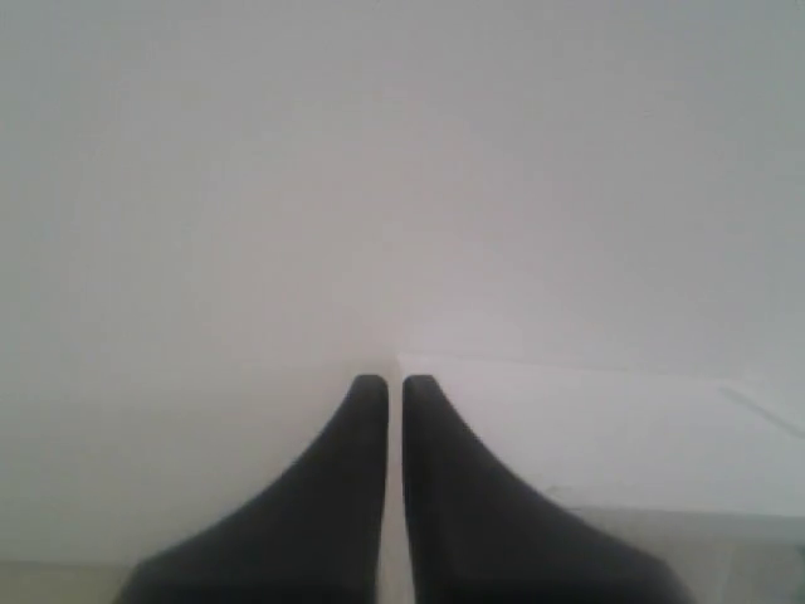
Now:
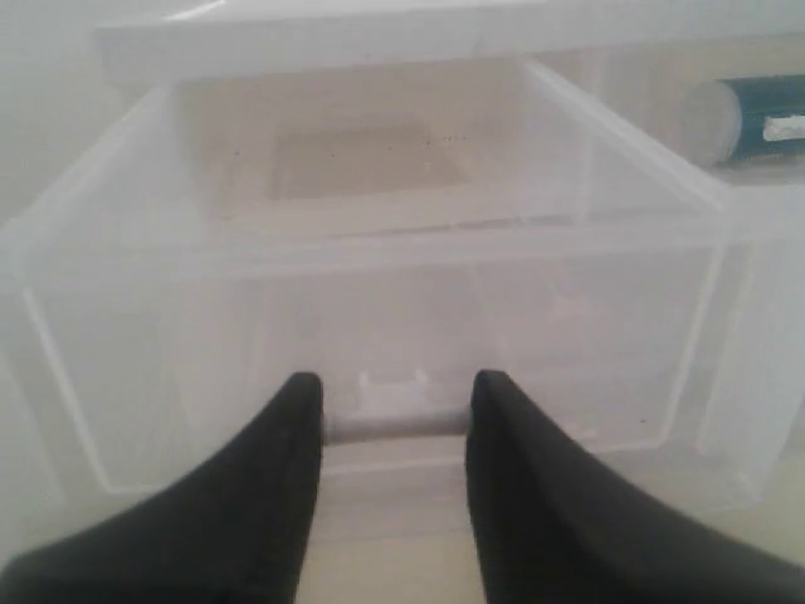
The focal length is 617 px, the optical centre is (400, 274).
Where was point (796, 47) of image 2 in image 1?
out of view
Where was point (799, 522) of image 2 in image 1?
out of view
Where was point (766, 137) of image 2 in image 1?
out of view
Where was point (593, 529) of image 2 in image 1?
on the gripper
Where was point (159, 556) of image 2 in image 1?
on the gripper
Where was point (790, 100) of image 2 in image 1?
out of view
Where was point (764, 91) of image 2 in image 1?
out of view
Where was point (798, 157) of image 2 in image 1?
out of view
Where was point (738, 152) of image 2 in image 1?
out of view
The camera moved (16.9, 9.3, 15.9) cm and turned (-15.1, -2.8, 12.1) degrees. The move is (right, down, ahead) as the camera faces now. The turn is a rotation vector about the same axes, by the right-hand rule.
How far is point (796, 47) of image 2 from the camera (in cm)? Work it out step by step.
Match in image 1: out of view, so can't triangulate
Depth by eye ≈ 27.5 cm
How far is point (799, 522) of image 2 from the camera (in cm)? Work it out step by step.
Match in image 1: out of view, so can't triangulate
Depth by eye ≈ 25.6 cm
